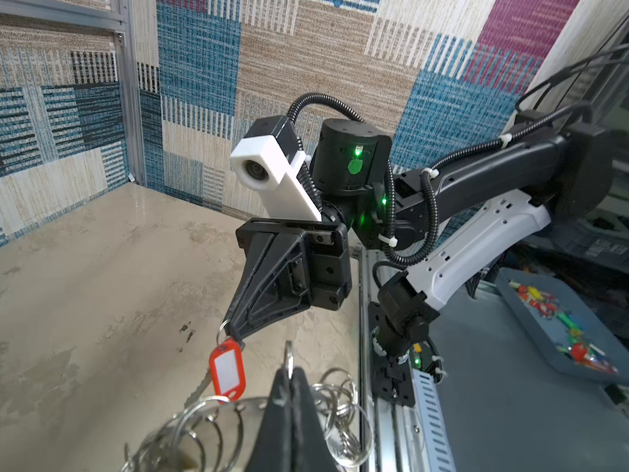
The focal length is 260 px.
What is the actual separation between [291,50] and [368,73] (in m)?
0.181

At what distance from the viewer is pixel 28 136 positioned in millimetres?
473

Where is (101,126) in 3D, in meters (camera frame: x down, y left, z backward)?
(-0.266, 0.555, -0.628)

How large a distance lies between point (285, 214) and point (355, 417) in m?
0.345

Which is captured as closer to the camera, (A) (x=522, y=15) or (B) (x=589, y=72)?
(A) (x=522, y=15)

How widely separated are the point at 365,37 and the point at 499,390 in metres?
0.703

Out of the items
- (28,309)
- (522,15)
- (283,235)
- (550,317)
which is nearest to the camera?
(283,235)

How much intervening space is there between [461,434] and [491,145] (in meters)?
0.412

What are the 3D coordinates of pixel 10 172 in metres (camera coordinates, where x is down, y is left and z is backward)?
(-0.116, 0.599, -0.458)

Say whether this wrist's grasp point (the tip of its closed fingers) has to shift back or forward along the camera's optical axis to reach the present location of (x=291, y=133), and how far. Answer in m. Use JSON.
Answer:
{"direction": "forward", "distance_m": 0.104}

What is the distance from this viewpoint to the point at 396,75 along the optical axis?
1.934 feet

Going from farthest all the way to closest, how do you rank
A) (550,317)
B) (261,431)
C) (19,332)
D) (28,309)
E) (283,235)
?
(550,317) → (28,309) → (19,332) → (283,235) → (261,431)

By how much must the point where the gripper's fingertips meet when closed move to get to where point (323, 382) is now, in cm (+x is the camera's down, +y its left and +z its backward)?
(17.8, -2.2, -35.3)

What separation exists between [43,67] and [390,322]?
2.673ft

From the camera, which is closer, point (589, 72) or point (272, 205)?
point (272, 205)

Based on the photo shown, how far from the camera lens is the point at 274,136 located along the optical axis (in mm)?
182

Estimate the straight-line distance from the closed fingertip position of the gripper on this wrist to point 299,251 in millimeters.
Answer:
123

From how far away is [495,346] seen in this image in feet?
2.085

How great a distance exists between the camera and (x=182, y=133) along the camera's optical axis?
2.346 ft

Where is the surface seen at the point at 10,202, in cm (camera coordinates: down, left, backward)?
(-6.2, 61.3, -47.1)

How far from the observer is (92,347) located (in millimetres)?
372

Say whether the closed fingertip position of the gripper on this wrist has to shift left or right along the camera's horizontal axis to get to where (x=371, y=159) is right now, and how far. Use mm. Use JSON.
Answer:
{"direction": "right", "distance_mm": 66}

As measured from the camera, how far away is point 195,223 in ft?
2.225

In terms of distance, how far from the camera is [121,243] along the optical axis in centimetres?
54.7

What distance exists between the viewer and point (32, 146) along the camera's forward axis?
0.485 meters

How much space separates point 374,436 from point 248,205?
611mm

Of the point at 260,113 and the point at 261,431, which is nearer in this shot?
the point at 261,431
